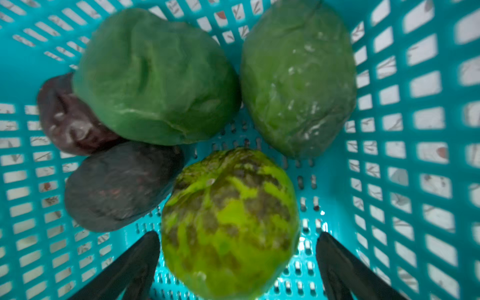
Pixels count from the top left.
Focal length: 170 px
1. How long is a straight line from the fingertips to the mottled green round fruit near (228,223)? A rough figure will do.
3 centimetres
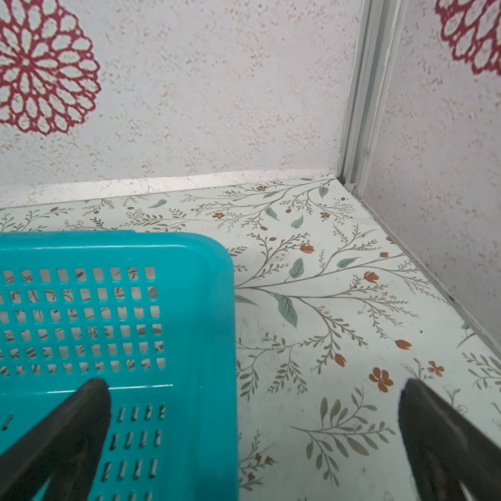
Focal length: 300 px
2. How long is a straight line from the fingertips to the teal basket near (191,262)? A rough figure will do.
10 centimetres
